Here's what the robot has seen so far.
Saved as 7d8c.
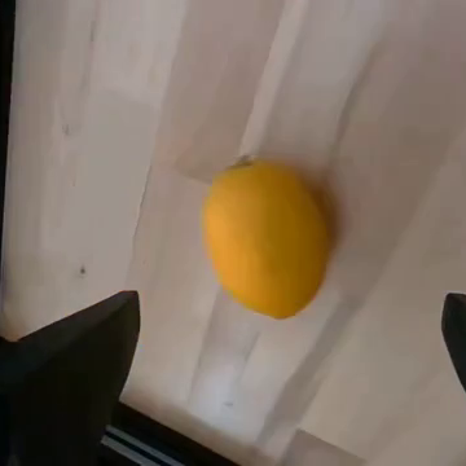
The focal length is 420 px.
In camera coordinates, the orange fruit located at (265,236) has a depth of 19 cm.
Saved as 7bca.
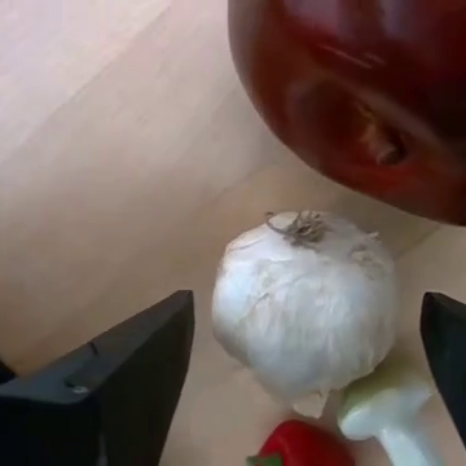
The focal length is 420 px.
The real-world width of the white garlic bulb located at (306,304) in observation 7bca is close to 4 cm.
